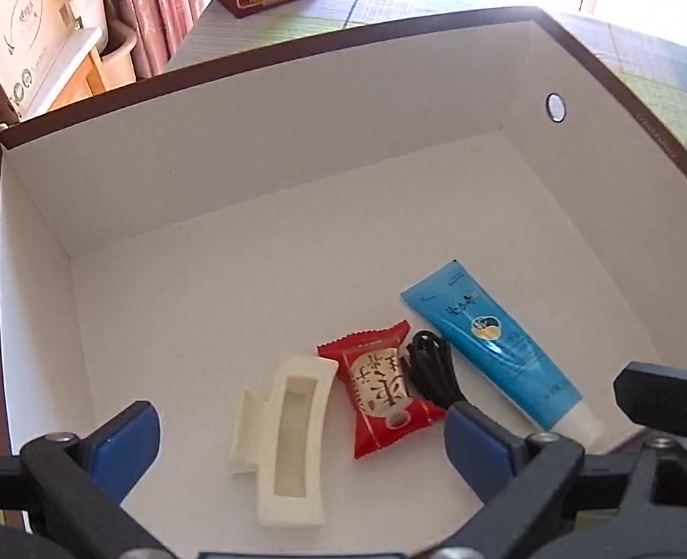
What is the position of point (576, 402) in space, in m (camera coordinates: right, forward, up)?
(0.125, 0.260, -0.065)

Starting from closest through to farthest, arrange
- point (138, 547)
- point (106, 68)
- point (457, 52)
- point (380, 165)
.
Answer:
point (138, 547) < point (457, 52) < point (380, 165) < point (106, 68)

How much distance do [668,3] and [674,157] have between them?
1.289 m

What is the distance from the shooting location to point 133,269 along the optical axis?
0.322 metres

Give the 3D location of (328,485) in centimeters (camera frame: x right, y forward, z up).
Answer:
(-0.6, 25.4, -10.3)

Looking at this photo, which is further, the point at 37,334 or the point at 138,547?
the point at 37,334

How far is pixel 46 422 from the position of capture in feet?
0.652

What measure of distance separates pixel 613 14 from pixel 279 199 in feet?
4.863

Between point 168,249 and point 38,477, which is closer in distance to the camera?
point 38,477

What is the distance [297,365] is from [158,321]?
0.317ft

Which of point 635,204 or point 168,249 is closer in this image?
point 635,204

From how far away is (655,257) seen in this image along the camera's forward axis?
0.933 ft

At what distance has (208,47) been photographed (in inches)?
17.99

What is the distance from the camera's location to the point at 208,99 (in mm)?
271

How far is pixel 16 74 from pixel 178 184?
0.853m

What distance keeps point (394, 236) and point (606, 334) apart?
15.2 cm

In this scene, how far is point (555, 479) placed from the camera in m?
0.081

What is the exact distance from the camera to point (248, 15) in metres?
0.488

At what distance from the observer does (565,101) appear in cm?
31.6

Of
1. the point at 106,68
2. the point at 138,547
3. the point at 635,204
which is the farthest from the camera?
the point at 106,68

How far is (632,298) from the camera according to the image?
1.032 ft

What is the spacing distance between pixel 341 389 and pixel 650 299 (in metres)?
0.202

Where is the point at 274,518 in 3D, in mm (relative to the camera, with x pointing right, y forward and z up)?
(-30, 224, -109)
